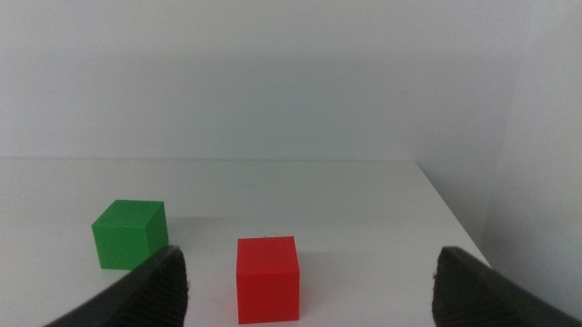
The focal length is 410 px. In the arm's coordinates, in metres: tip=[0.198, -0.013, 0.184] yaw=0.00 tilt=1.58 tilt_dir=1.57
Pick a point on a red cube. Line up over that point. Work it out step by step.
Red cube: at (268, 278)
Spot straight below the gripper: below the image
Gap right in the image ≈ -0.023 m
Gap up in the image ≈ 0.165 m
Image right, in the arm's axes = (cos(yaw), sin(yaw)) = (cos(0.00), sin(0.00)) = (1.000, 0.000)
Image up, in the arm's axes = (-sin(yaw), cos(yaw)) = (0.000, 1.000)
Move = gap right * image right + gap up * image up = -0.023 * (1.000, 0.000) + 0.165 * (0.000, 1.000) = (-0.023, 0.165) m
New position = tip + move = (0.198, -0.013) + (-0.023, 0.165) = (0.175, 0.152) m
Length of the move = sqrt((-0.023)^2 + 0.165^2) = 0.167 m
Lined up already (within 0.02 m)? 0.167 >= 0.02, so no
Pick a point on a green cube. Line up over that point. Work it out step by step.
Green cube: at (129, 233)
Spot straight below the gripper: below the image
Gap right in the image ≈ -0.156 m
Gap up in the image ≈ 0.233 m
Image right, in the arm's axes = (cos(yaw), sin(yaw)) = (cos(0.00), sin(0.00)) = (1.000, 0.000)
Image up, in the arm's axes = (-sin(yaw), cos(yaw)) = (0.000, 1.000)
Move = gap right * image right + gap up * image up = -0.156 * (1.000, 0.000) + 0.233 * (0.000, 1.000) = (-0.156, 0.233) m
New position = tip + move = (0.198, -0.013) + (-0.156, 0.233) = (0.042, 0.220) m
Length of the move = sqrt((-0.156)^2 + 0.233^2) = 0.280 m
Lined up already (within 0.02 m)? 0.280 >= 0.02, so no
